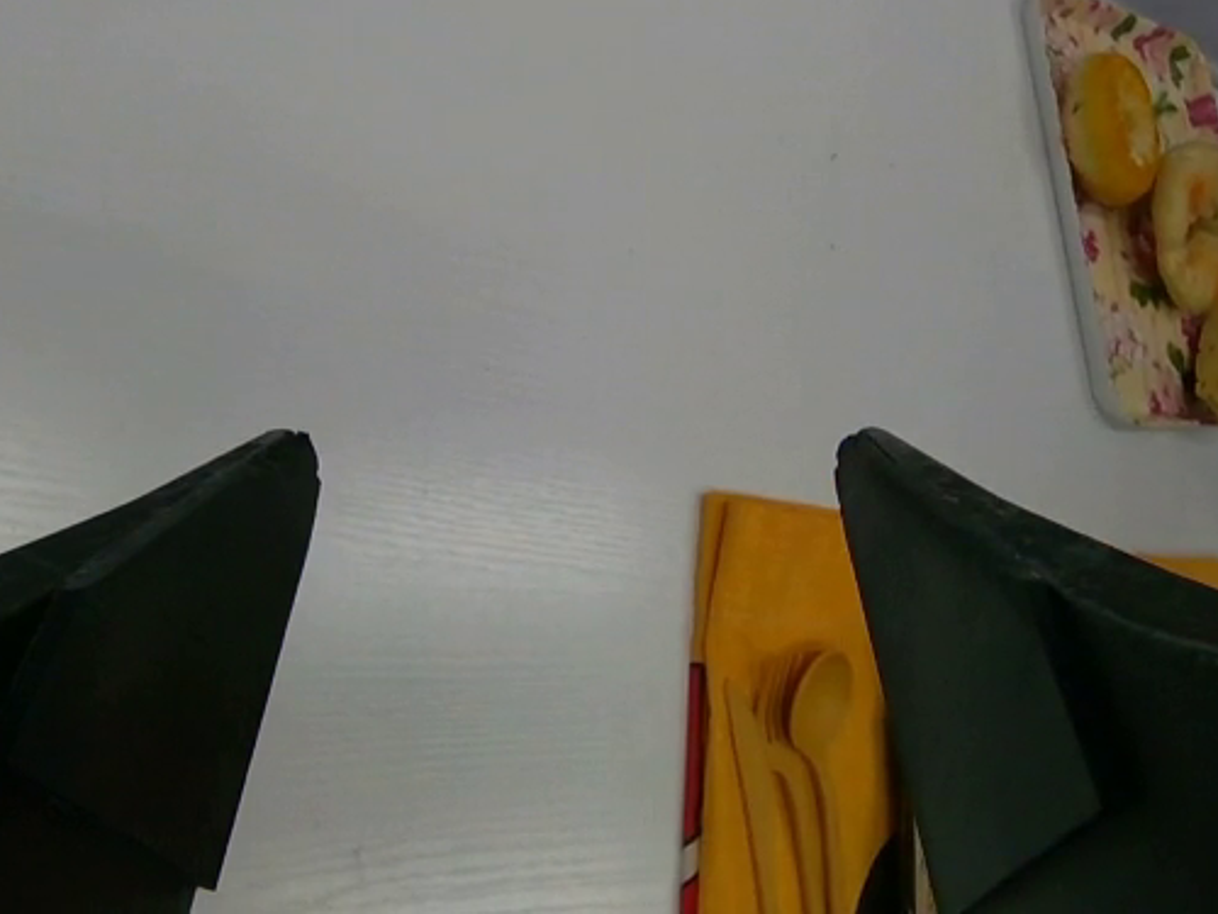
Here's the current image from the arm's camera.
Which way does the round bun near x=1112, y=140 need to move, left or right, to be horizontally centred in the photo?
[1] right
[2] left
2
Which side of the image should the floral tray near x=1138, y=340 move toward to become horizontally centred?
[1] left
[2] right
1
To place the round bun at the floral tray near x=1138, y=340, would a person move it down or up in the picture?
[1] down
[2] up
1
